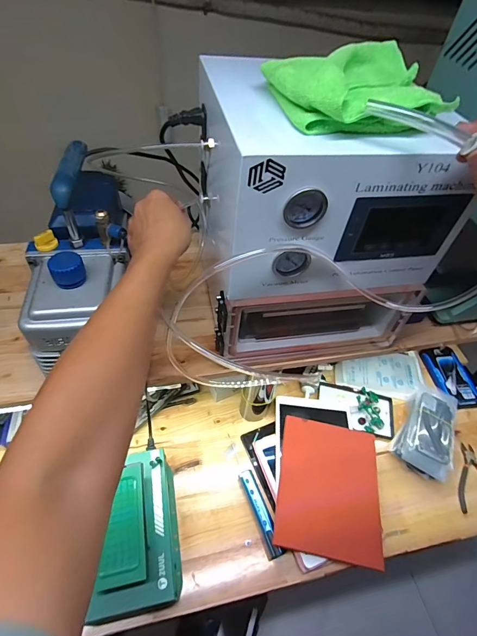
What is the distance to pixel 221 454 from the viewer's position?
743 millimetres

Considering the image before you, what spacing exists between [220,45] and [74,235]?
4.046ft

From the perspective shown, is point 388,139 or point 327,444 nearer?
point 388,139

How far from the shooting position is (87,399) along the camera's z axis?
0.828 feet

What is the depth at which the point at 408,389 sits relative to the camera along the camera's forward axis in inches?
33.82

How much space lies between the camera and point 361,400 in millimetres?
817

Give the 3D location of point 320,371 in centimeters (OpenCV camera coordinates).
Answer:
(20.1, 13.1, 87.3)

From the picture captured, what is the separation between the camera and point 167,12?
3.890ft

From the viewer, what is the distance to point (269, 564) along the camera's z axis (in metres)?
0.62

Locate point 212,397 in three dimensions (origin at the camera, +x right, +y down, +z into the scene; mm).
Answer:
(-61, 184, 822)

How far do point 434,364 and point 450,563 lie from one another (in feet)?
2.60

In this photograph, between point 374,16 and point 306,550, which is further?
point 374,16

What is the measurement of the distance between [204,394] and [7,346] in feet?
1.36

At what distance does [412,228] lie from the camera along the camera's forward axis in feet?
1.32

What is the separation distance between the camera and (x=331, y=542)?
632 millimetres

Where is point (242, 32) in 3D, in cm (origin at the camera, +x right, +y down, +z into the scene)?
(1.4, -101.3, 126.0)

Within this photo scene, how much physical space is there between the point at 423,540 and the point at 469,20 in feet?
2.72

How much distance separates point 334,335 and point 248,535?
0.41m

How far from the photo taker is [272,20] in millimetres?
1254

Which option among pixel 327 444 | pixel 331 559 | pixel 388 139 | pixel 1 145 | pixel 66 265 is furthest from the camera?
pixel 1 145

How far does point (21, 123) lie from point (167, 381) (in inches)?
66.65

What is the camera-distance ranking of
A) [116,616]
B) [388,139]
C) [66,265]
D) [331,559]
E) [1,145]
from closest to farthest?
1. [388,139]
2. [66,265]
3. [116,616]
4. [331,559]
5. [1,145]

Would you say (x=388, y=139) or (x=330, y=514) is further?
(x=330, y=514)
